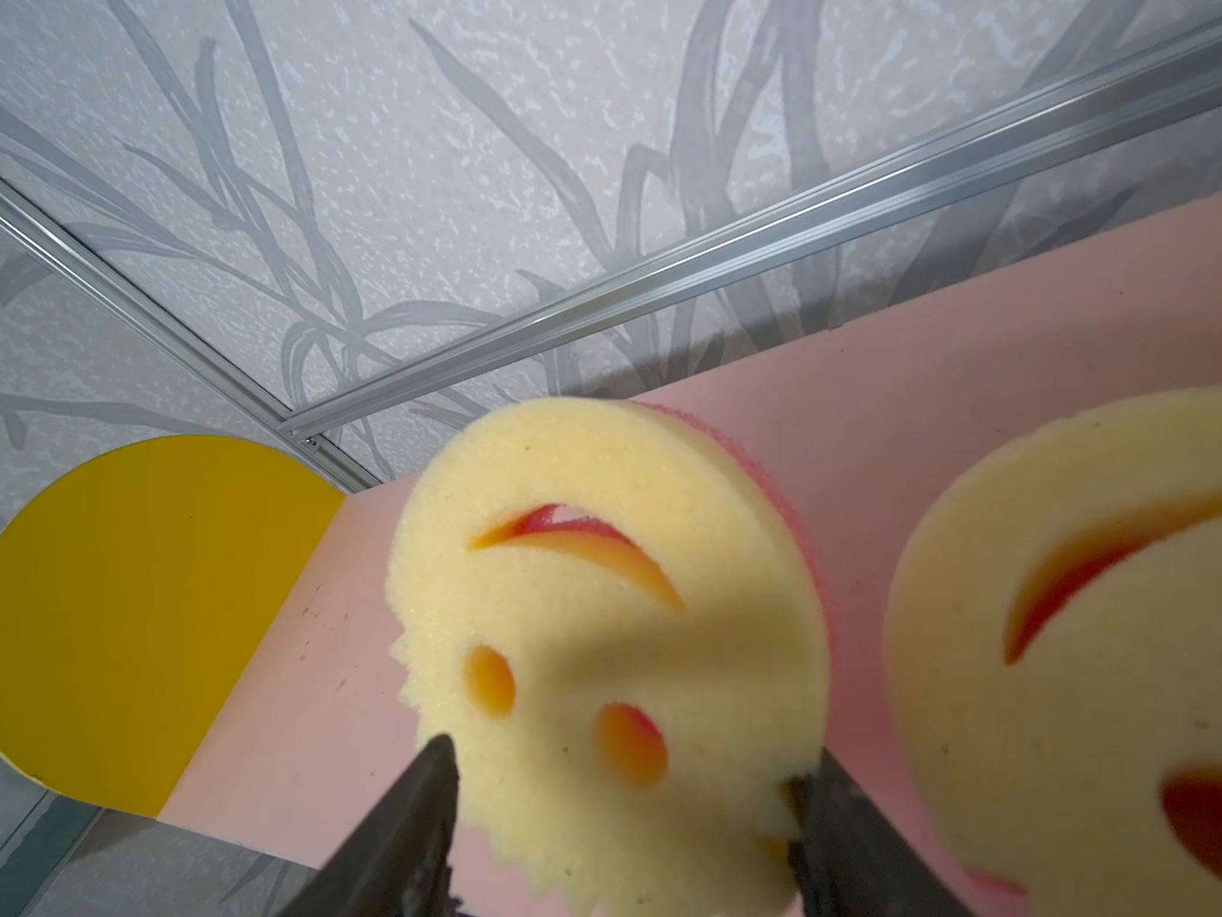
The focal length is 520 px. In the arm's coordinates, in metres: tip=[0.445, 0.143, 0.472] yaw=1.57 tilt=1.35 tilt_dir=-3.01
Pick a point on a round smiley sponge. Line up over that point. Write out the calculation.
Round smiley sponge: pixel (1126, 625)
Going straight down, the gripper lands at: (737, 841)
Gap right in the picture ~ 0.084 m
Gap up in the picture ~ 0.007 m
Picture right, in the arm's axes = (cos(yaw), sin(yaw)) = (cos(1.57), sin(1.57)) = (0.001, 1.000)
Picture up, in the arm's axes = (-sin(yaw), cos(yaw)) = (-1.000, 0.001)
Move = gap right * picture right + gap up * picture up = 0.084 * (0.001, 1.000) + 0.007 * (-1.000, 0.001) = (-0.007, 0.084) m
Target = tip + move = (0.445, 0.143) + (-0.007, 0.084) = (0.438, 0.227) m
Length of the move = sqrt((-0.007)**2 + 0.084**2) = 0.084 m
Lined up to begin with (within 0.02 m)? 0.084 >= 0.02, so no
